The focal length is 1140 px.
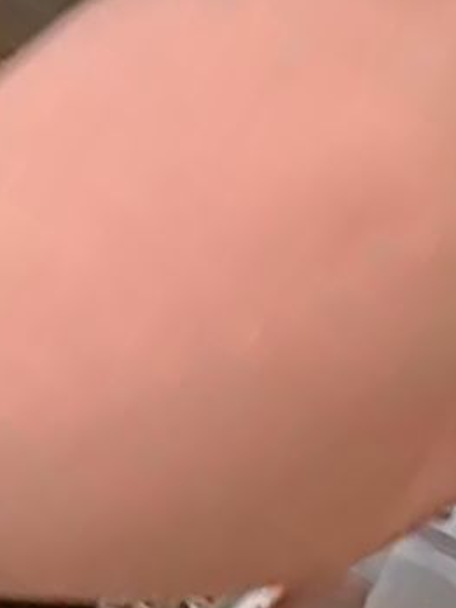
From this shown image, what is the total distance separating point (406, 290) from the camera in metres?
0.116

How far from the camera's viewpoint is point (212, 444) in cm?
12.4

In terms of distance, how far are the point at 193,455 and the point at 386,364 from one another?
0.078ft

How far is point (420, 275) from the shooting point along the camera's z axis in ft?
0.379

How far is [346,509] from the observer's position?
5.33 inches

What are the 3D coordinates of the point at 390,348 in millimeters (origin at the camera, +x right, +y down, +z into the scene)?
(17, 5, 119)

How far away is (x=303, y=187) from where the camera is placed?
4.72 inches

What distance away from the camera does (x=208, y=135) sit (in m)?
0.125

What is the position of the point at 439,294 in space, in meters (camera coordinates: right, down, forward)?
(0.022, -0.001, 0.117)

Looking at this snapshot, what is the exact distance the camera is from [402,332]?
0.387 feet

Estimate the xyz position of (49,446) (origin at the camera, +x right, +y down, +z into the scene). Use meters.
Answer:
(-0.020, 0.016, 0.132)

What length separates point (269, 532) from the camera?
0.134 metres

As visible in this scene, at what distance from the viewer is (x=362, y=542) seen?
14.3cm
